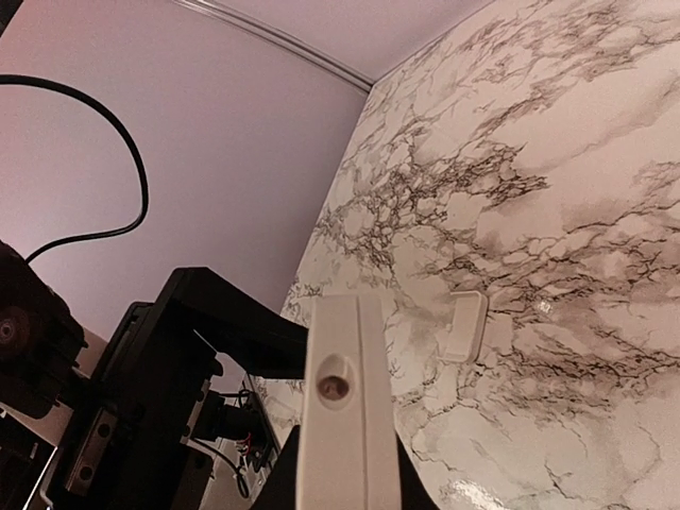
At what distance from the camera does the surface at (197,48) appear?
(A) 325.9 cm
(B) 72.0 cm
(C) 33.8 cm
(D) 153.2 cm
(B) 72.0 cm

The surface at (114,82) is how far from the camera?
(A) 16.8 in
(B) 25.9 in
(B) 25.9 in

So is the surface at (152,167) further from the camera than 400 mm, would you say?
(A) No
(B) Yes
(B) Yes

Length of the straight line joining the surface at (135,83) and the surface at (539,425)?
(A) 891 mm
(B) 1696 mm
(A) 891 mm

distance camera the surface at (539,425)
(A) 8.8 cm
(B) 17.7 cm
(B) 17.7 cm

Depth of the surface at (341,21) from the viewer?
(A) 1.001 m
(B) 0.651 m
(B) 0.651 m

